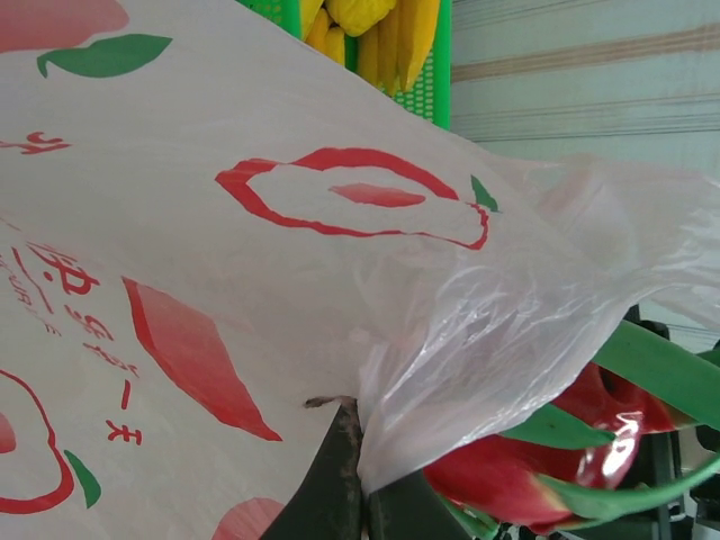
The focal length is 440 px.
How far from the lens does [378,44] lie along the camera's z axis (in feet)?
1.60

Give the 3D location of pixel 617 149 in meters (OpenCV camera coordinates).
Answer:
(0.400, -0.181, 0.665)

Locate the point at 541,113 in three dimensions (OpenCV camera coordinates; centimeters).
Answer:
(30.6, -25.3, 71.6)

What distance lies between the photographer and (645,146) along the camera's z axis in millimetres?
644

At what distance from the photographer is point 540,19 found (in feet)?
2.26

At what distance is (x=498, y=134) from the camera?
76.2cm

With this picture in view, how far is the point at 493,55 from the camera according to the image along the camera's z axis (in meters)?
0.74

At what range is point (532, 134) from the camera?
0.73 metres

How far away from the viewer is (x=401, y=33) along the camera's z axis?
45.6 centimetres

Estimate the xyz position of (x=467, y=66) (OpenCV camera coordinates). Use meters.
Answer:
(0.198, -0.354, 0.771)

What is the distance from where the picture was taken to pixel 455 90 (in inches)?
31.18

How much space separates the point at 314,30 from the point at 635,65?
49.7 cm

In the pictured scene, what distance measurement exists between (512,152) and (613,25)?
224 millimetres

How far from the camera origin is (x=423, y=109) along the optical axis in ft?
1.77

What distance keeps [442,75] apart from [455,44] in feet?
1.04
